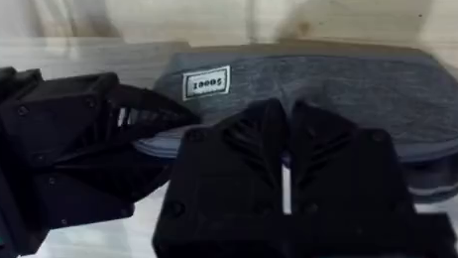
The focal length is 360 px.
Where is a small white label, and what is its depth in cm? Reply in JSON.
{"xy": [207, 82], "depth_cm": 25.4}
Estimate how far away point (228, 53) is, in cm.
26.9
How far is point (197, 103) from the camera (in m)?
0.247
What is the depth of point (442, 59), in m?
0.265
